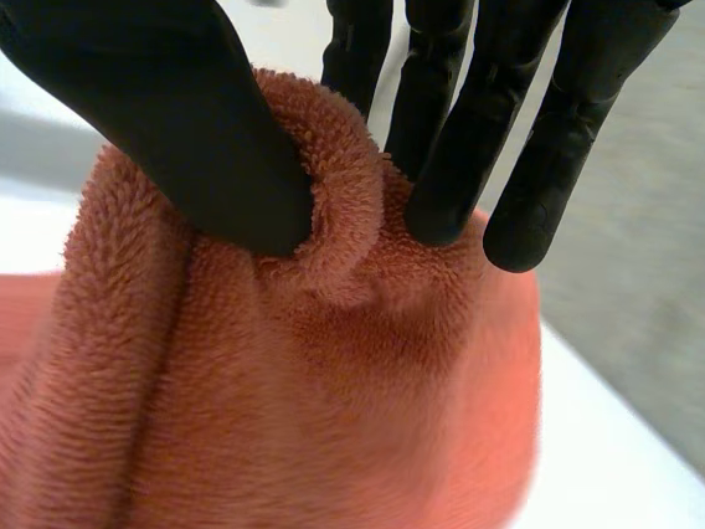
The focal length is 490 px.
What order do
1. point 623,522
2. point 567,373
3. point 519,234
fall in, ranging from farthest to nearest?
point 567,373
point 623,522
point 519,234

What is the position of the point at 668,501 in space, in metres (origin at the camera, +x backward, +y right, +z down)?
(-0.457, 0.300, 0.225)

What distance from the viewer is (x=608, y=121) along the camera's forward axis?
59.7cm

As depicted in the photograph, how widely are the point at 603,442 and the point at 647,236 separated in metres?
0.245

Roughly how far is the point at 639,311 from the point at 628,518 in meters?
0.244

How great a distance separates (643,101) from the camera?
0.571m

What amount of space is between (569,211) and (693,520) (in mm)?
358

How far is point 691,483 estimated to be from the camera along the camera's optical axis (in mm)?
498

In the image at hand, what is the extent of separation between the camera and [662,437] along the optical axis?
1.765 feet

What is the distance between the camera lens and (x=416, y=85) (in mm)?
142

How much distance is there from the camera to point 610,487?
433 millimetres

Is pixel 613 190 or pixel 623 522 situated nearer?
pixel 623 522

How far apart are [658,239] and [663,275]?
42mm

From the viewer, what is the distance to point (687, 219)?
535 mm

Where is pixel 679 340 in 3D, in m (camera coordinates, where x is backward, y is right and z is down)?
(-0.534, 0.365, 0.085)

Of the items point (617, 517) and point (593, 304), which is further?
point (593, 304)

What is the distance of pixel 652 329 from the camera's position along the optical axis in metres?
0.553

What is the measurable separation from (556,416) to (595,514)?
9.8 centimetres

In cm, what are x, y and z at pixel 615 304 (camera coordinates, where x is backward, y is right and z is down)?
(-58.1, 31.7, 4.9)

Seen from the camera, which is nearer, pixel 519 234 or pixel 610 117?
pixel 519 234

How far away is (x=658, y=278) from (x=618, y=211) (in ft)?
0.301

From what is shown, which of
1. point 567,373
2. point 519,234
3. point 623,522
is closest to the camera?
point 519,234

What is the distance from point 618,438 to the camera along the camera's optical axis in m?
0.498
